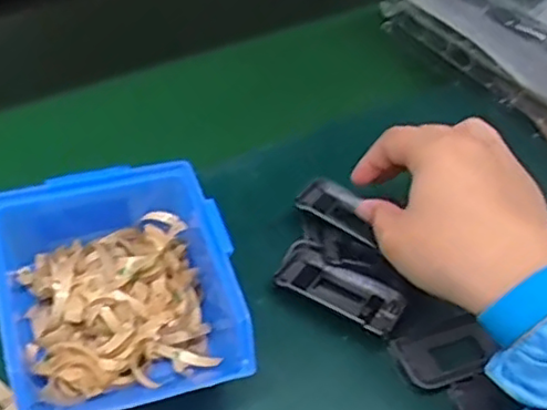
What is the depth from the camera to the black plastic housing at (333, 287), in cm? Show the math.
Opposite edges: (283, 258), (400, 317)
True size parallel to the image plane ≈ 8.0 cm
Size in the image = √((400 - 283)² + (317 - 258)²) = 131 px
Focal length ≈ 680 px
Depth = focal length × true size / size in the image = 680 × 8.0 / 131 = 41.5 cm
